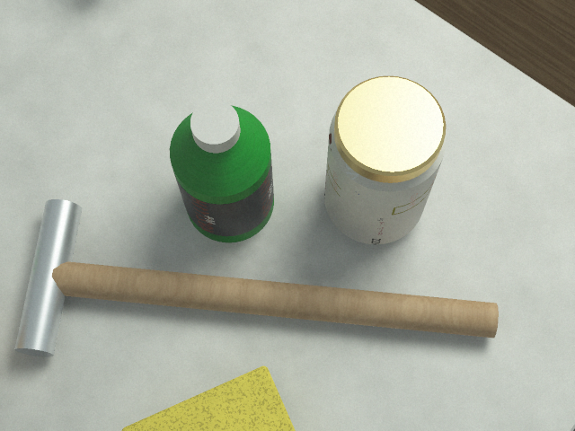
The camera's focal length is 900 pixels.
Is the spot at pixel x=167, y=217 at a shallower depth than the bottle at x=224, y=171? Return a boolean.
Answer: false
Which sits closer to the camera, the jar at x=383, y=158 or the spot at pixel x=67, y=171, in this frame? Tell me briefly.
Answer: It looks like the jar at x=383, y=158 is nearer.
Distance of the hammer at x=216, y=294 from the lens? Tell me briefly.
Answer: Looks like 628 millimeters.
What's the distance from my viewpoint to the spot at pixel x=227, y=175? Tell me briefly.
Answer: I'd estimate 572 millimeters.
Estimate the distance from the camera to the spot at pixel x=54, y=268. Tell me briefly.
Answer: It's roughly 635 millimeters from the lens.
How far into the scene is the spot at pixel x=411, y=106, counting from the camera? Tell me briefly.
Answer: I'd say 559 millimeters.
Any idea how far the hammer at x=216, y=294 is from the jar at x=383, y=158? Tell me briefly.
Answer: roughly 161 millimeters
